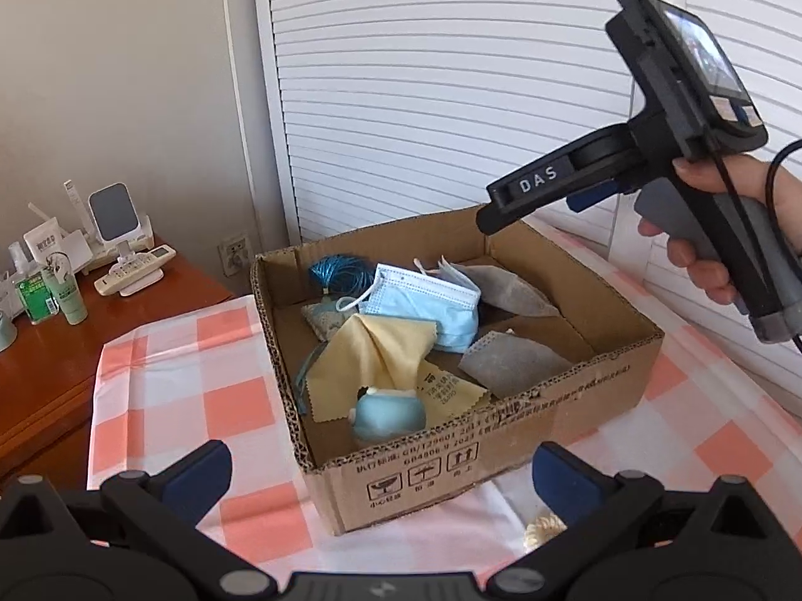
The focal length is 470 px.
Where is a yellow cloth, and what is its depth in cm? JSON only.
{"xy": [374, 350], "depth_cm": 35.2}
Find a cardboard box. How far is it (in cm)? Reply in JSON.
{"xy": [343, 492], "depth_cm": 24.0}
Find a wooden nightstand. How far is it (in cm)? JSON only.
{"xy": [19, 410], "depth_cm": 44.3}
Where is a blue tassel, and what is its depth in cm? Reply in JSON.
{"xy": [343, 274], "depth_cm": 43.5}
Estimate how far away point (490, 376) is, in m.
0.337
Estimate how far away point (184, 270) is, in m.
0.663
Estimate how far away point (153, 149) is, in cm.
80.3
